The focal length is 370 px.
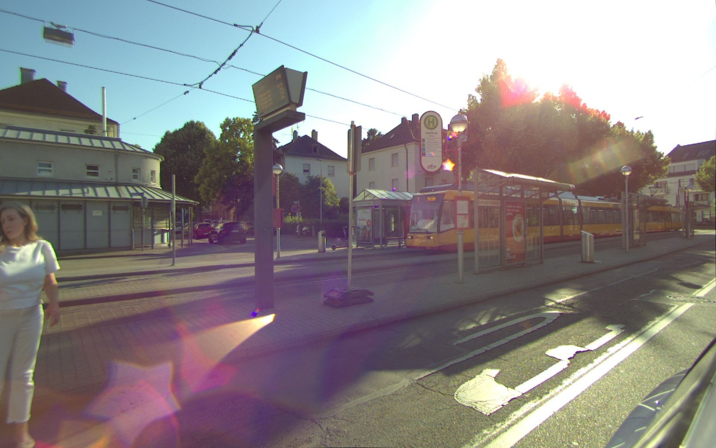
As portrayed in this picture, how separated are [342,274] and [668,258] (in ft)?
44.0

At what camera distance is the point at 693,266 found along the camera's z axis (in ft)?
38.3

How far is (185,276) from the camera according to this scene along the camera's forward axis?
34.2 ft

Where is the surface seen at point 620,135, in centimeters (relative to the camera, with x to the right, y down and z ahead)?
(2932, -892, 4063)

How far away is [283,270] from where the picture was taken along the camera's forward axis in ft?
34.6

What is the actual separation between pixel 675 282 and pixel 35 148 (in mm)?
26261

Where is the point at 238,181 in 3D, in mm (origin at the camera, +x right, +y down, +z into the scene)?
(-13946, -4480, 44851)

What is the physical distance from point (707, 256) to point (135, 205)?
2732 cm

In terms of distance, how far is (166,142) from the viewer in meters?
62.7

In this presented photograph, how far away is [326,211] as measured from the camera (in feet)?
159

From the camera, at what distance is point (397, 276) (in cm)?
993

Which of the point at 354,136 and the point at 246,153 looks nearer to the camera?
the point at 354,136

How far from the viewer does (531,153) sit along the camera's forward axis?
30511mm

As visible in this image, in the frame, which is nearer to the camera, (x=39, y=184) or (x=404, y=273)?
(x=404, y=273)

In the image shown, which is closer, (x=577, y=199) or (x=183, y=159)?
(x=577, y=199)

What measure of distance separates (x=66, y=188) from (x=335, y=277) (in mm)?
16579

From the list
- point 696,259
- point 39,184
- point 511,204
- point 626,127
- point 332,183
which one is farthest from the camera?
point 332,183

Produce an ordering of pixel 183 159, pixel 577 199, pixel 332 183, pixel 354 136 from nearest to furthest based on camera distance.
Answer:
pixel 354 136
pixel 577 199
pixel 332 183
pixel 183 159

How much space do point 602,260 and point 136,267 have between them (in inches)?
607

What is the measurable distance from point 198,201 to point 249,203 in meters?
21.8

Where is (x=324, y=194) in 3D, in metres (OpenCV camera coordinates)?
(-3.88, -3.23, 49.82)

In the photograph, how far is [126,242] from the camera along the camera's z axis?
1966 cm

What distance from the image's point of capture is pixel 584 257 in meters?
13.3
